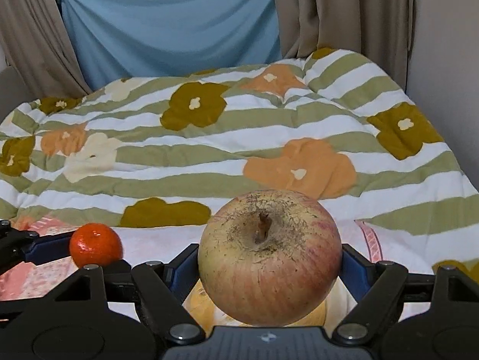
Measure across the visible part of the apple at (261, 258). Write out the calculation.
Actual span ≈ 6.1 cm
Opposite edges: (197, 258), (341, 258)
Span in pixels = 341 − 197 = 144 px
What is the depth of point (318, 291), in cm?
10.6
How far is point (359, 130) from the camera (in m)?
0.758
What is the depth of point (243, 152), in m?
0.786
